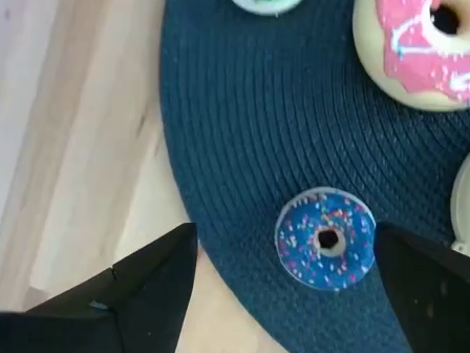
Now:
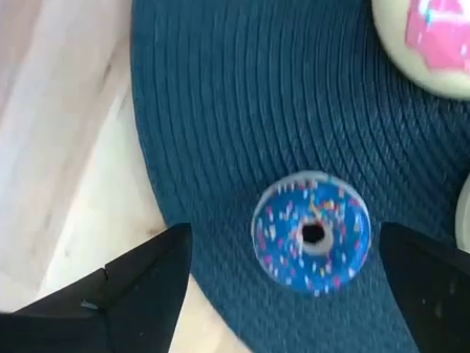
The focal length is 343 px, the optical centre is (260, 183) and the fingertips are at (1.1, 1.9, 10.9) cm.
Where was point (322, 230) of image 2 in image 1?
[335, 234]
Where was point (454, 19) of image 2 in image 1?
[422, 50]
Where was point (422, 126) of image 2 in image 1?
[411, 138]
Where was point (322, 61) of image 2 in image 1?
[319, 94]
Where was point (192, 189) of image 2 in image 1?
[221, 212]
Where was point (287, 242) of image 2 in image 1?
[307, 247]
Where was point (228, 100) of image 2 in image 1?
[244, 134]
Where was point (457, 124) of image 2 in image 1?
[442, 132]
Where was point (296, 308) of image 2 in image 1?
[321, 307]
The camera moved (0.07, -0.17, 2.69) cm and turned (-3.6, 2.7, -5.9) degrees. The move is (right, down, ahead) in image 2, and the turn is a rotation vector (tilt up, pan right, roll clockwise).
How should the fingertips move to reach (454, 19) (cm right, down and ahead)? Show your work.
Same point in image 1: (422, 50)
Lens distortion: small
With the camera's turn undone = (422, 50) rotated by (3.6, -2.7, 5.9) degrees = (420, 45)
Shift in x = 420 - 454 = -34 px
Pixels from centre = 420 - 260 = 160 px
Depth = (focal length · move right - pixels from centre · move ahead) / shift = (343 · 0.07 - 160 · 2.69) / (-34) = (24.01 - 430.4) / (-34) = -406.39 / (-34) = 12.0 cm
Right of the camera = (x - centre x) · depth / focal length = (454 - 260) · 12.0 / 343 = 6.8 cm
Down from the camera = (y - centre y) · depth / focal length = (19 - 183) · 12.0 / 343 = -5.7 cm
From the fingertips = (right, down, depth) - fingertips = (6.8, -5.7, 12.0) - (1.1, 1.9, 10.9) = (5.7, -7.6, 1.1) cm
Between the fingers? no
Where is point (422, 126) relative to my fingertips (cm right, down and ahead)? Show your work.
Same point in image 1: (411, 138)
Lens distortion: small
With the camera's turn undone = (411, 138) rotated by (3.6, -2.7, 5.9) degrees = (398, 132)
Shift in x = 398 - 422 = -24 px
Pixels from centre = 398 - 260 = 138 px
Depth = (focal length · move right - pixels from centre · move ahead) / shift = (343 · 0.07 - 138 · 2.69) / (-24) = (24.01 - 371.22) / (-24) = -347.21 / (-24) = 14.5 cm
Right of the camera = (x - centre x) · depth / focal length = (422 - 260) · 14.5 / 343 = 6.8 cm
Down from the camera = (y - centre y) · depth / focal length = (126 - 183) · 14.5 / 343 = -2.4 cm
From the fingertips = (right, down, depth) - fingertips = (6.8, -2.4, 14.5) - (1.1, 1.9, 10.9) = (5.7, -4.3, 3.6) cm
Between the fingers? no
